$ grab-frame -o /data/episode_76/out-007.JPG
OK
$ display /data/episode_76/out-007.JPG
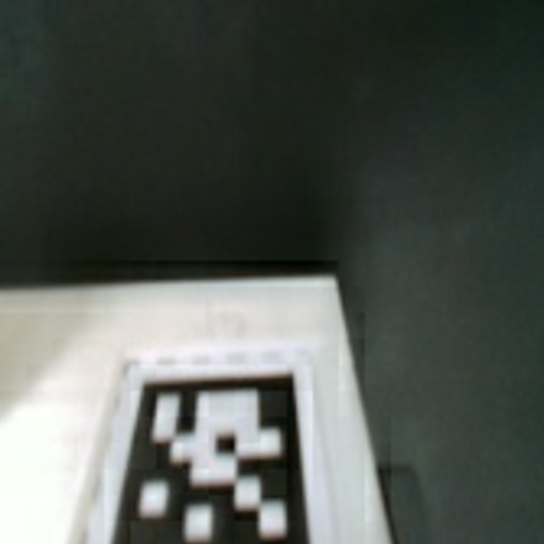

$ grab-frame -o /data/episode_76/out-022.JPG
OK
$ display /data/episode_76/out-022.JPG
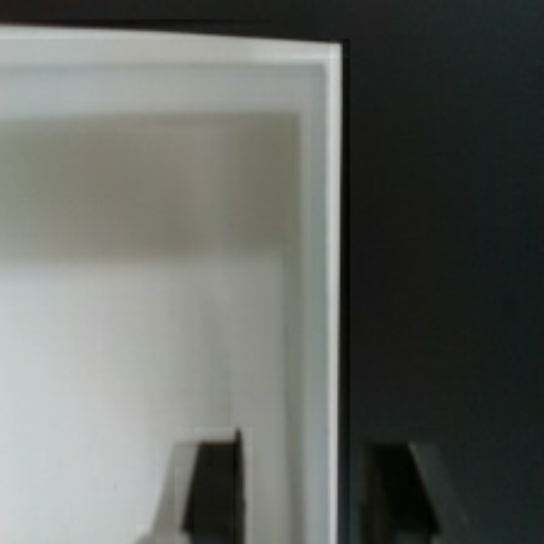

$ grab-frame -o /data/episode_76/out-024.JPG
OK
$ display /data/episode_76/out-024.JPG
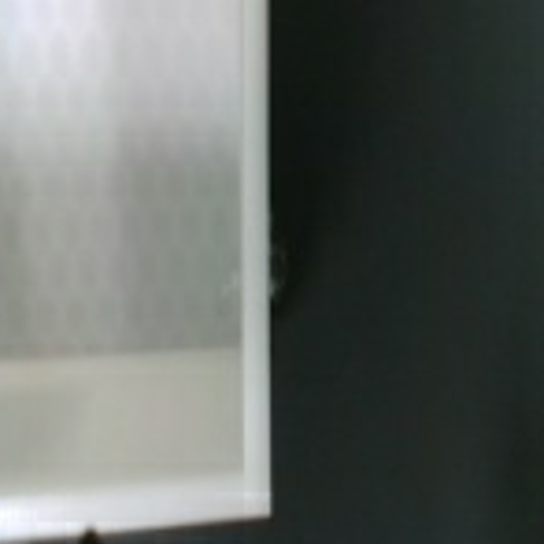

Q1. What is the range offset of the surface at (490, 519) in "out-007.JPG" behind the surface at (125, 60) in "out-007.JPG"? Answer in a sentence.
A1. How much farther the surface at (490, 519) in "out-007.JPG" is than the surface at (125, 60) in "out-007.JPG" from the camera: 3.0 cm.

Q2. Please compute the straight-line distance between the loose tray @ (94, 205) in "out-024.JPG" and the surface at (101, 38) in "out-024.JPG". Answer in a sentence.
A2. The real-world distance between the loose tray @ (94, 205) in "out-024.JPG" and the surface at (101, 38) in "out-024.JPG" is approximately 2.2 cm.

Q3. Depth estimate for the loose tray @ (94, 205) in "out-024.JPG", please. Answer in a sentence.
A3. The estimated depth of the loose tray @ (94, 205) in "out-024.JPG" from the camera is 14.0 cm.

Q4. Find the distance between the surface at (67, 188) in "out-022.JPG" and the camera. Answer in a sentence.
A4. The distance between the camera and the surface at (67, 188) in "out-022.JPG" comes out to 16.8 cm.

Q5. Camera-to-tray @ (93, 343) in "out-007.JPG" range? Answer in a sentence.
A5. From where the picture was taken, the tray @ (93, 343) in "out-007.JPG" is about 8.5 cm away.

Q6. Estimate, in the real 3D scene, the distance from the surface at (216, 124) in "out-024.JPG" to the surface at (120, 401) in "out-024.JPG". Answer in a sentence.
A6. In the real scene, the surface at (216, 124) in "out-024.JPG" and the surface at (120, 401) in "out-024.JPG" are separated by 4.1 cm, point to point.

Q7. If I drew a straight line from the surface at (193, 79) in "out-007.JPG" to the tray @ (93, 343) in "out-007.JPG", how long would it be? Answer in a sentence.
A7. A straight line from the surface at (193, 79) in "out-007.JPG" to the tray @ (93, 343) in "out-007.JPG" would be 3.0 cm long.

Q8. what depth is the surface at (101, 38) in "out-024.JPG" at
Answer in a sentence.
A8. The surface at (101, 38) in "out-024.JPG" sits 13.4 cm from the camera.

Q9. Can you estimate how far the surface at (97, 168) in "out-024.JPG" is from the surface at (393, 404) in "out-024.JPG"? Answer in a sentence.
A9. The vector from the surface at (393, 404) in "out-024.JPG" to the surface at (97, 168) in "out-024.JPG" has a length of 8.0 cm.

